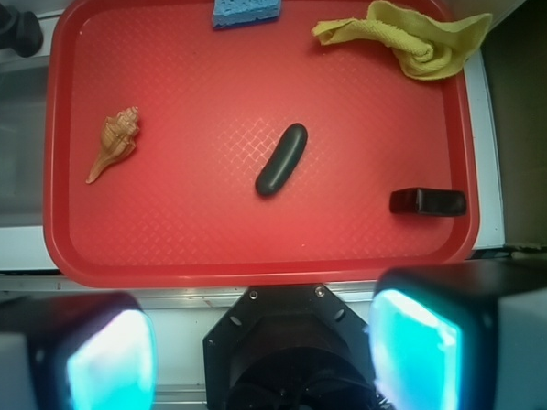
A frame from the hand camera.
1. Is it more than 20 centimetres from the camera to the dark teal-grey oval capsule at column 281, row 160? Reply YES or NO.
YES
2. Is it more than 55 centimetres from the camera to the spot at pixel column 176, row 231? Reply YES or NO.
NO
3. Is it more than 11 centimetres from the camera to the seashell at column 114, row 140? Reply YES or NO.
YES
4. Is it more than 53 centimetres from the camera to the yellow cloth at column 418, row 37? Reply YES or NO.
NO
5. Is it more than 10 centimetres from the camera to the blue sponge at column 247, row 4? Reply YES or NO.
YES
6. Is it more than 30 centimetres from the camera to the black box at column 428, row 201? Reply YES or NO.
NO
